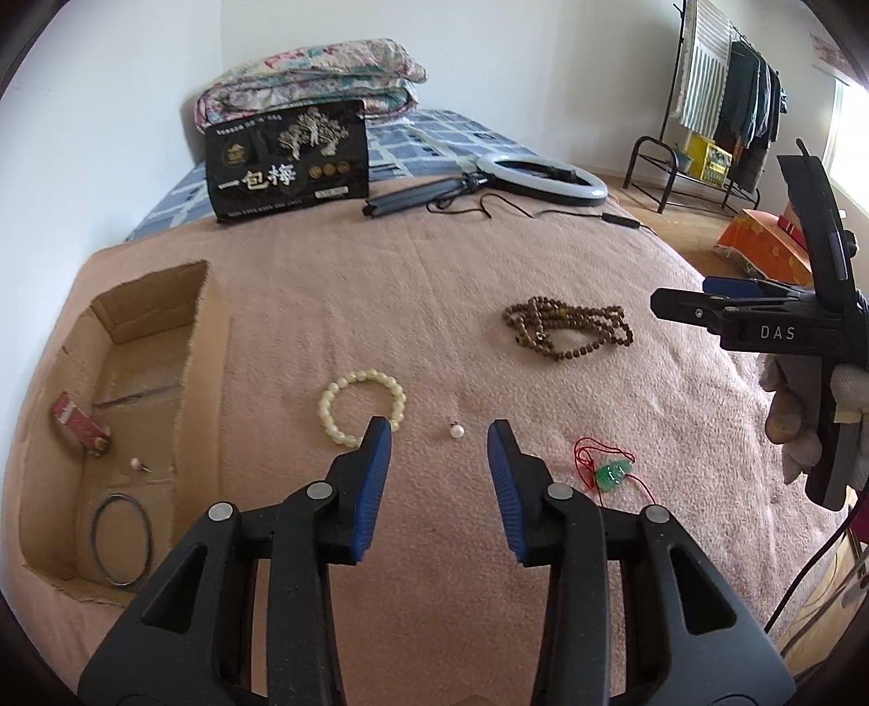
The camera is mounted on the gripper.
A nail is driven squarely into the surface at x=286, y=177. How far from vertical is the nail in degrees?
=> Approx. 66°.
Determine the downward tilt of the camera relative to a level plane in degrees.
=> Approx. 48°.
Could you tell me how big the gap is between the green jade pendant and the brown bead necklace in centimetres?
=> Approx. 9.1cm.
